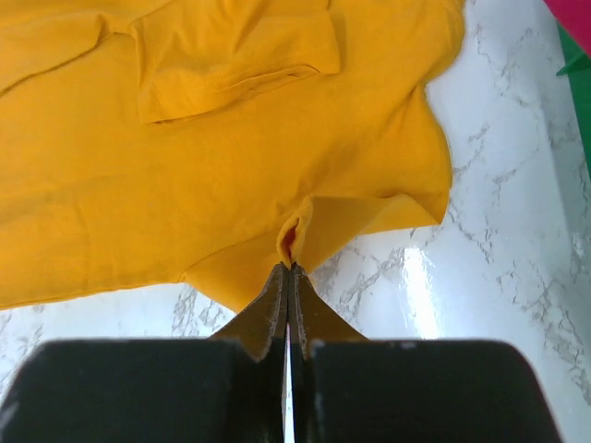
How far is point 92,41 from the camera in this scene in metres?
0.300

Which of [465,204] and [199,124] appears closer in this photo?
[465,204]

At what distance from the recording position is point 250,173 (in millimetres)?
273

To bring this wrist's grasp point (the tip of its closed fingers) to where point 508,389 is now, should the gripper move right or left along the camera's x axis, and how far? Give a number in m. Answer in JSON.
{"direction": "right", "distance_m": 0.020}

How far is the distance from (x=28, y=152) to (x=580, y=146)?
428 millimetres

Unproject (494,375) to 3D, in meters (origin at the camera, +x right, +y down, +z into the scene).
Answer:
(0.018, 0.014, 0.032)

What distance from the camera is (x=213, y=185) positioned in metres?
0.279

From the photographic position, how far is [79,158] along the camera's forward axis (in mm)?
303

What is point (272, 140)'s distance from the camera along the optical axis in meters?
0.270

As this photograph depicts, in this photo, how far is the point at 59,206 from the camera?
305 millimetres

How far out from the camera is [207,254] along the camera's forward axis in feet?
0.913

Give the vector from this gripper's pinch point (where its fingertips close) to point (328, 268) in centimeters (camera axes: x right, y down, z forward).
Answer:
(2.7, 1.3, 11.4)

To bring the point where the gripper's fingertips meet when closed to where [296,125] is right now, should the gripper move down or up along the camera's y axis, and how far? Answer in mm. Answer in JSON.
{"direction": "up", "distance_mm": 93}

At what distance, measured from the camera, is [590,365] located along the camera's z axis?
0.227 metres

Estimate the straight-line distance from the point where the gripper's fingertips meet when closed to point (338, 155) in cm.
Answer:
13.4

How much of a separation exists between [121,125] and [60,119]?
0.060 meters

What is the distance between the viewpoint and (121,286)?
29.6 centimetres

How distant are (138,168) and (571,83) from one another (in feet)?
1.036

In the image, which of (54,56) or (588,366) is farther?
(54,56)

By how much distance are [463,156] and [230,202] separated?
0.557ft

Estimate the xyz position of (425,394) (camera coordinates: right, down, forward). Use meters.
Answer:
(0.011, 0.015, 0.031)

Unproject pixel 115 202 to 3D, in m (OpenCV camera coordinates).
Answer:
(-0.147, -0.016, 0.296)

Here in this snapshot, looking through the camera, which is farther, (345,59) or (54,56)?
(54,56)

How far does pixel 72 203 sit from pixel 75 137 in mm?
57

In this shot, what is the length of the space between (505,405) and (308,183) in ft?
0.776
